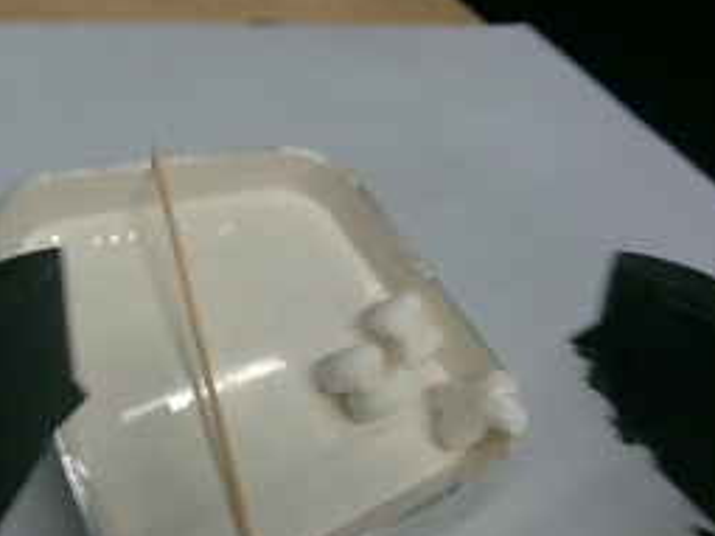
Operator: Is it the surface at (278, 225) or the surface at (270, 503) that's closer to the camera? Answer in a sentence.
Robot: Looking at the surface at (278, 225) and the surface at (270, 503), the camera sits closer to the surface at (270, 503).
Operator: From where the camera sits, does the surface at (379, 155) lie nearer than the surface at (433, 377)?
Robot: No
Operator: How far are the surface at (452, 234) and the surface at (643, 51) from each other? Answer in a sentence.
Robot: The distance from the surface at (452, 234) to the surface at (643, 51) is 64.7 cm.
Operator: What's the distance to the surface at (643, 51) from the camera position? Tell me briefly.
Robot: The surface at (643, 51) is at a depth of 81.2 cm.
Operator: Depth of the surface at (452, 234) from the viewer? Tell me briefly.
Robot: The surface at (452, 234) is at a depth of 30.5 cm.
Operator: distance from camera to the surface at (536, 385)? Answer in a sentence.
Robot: Relative to the camera, the surface at (536, 385) sits at a depth of 26.2 cm.
